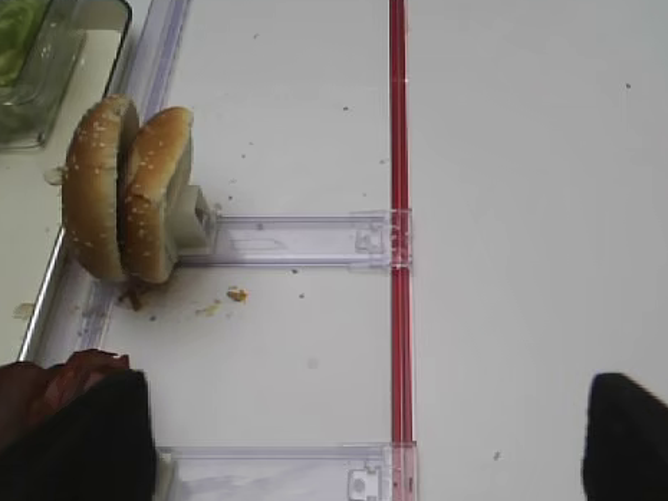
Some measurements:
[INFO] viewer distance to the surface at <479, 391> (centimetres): 34.9
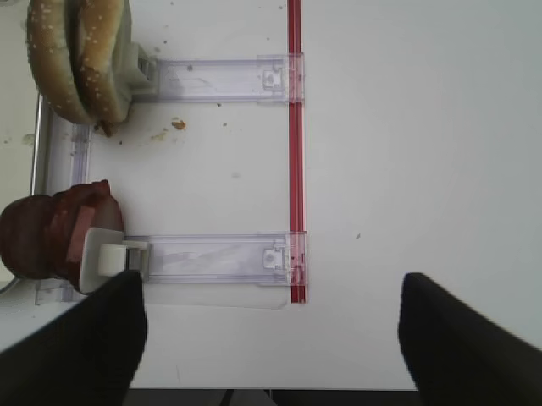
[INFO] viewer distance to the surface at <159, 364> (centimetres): 28.9
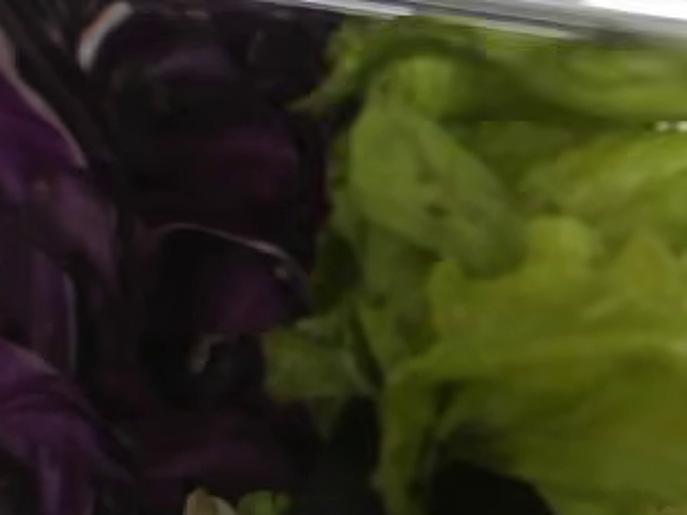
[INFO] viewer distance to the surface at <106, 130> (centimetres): 17.4
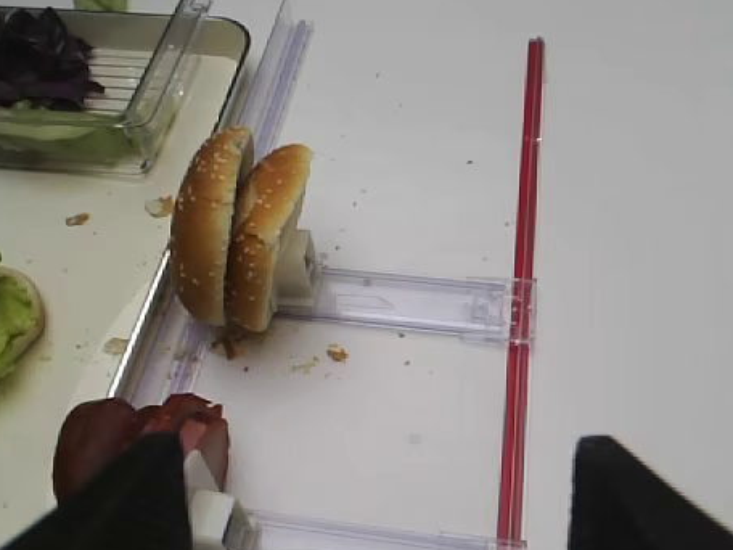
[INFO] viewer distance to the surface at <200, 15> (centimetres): 51.0
